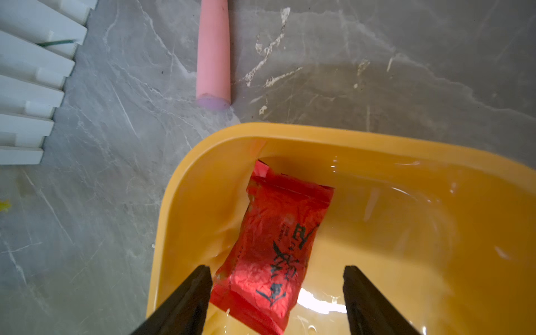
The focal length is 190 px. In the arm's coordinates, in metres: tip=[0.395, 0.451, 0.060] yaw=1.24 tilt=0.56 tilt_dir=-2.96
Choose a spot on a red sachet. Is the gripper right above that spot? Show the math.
Red sachet: pixel (259, 277)
Where the gripper would land: (283, 258)
Gap right in the picture: about -0.014 m
Gap up in the picture: about -0.011 m
Picture right, in the arm's axes = (cos(yaw), sin(yaw)) = (cos(1.24), sin(1.24)) = (0.325, 0.946)
Picture up, in the arm's axes = (-sin(yaw), cos(yaw)) = (-0.946, 0.325)
Move = gap right * picture right + gap up * picture up = -0.014 * (0.325, 0.946) + (-0.011) * (-0.946, 0.325) = (0.006, -0.017) m
Target = tip + move = (0.395, 0.451) + (0.006, -0.017) = (0.401, 0.434) m
Length of the move = sqrt(0.006^2 + (-0.017)^2) = 0.018 m
Lined up (within 0.02 m)? 0.018 < 0.02, so yes
